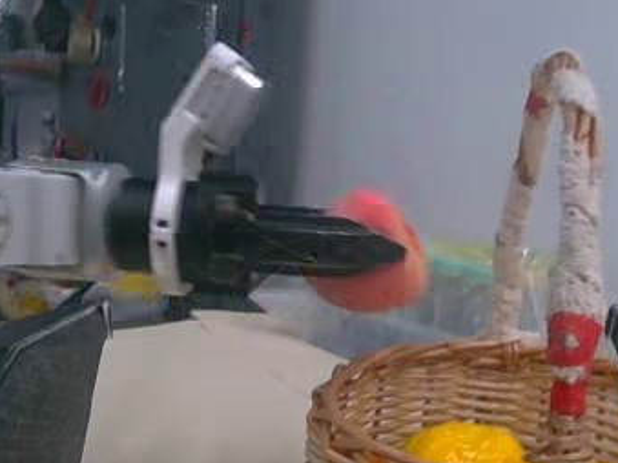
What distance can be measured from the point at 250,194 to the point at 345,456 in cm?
13.7

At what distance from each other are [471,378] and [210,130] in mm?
202

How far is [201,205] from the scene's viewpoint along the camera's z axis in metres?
0.343

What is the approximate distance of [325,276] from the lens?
1.138 feet

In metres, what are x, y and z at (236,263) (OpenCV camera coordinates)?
(-0.035, 0.016, 0.343)

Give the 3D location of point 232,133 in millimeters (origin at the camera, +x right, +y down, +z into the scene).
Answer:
(-38, -48, 368)

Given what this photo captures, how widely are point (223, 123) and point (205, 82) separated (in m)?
0.021

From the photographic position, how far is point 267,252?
341 millimetres

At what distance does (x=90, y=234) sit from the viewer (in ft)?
1.146

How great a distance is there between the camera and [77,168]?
355 mm

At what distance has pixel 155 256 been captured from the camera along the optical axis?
1.126 feet

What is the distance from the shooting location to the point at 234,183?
35.9 centimetres

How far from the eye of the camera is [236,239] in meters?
0.341

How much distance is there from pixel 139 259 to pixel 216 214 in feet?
0.148

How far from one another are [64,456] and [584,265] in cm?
19.0

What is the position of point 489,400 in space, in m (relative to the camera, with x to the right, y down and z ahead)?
(0.105, 0.099, 0.414)

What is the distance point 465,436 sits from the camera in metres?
0.366
